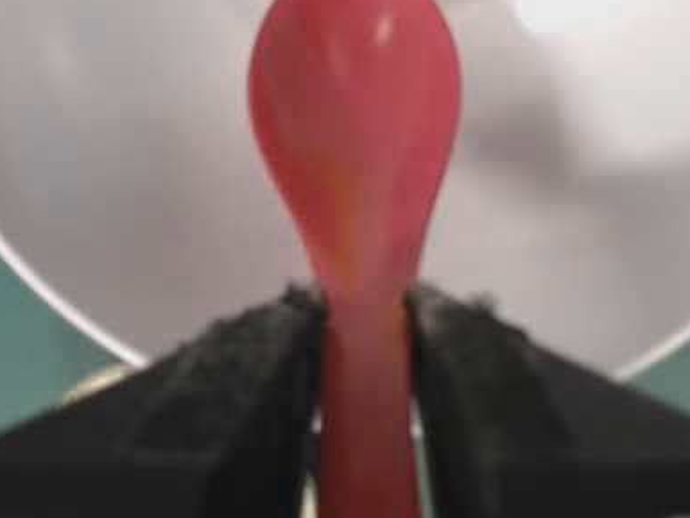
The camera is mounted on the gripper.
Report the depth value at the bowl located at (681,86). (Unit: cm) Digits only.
21.2
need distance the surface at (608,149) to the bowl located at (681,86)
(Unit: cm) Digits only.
1.9
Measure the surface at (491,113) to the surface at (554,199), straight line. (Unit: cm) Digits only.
2.4
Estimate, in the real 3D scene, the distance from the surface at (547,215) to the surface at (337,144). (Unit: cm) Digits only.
6.5
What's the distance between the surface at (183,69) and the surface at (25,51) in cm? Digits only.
3.4
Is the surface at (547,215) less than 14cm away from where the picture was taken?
no
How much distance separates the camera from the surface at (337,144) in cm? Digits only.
17.8
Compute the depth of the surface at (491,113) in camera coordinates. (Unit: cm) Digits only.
23.9
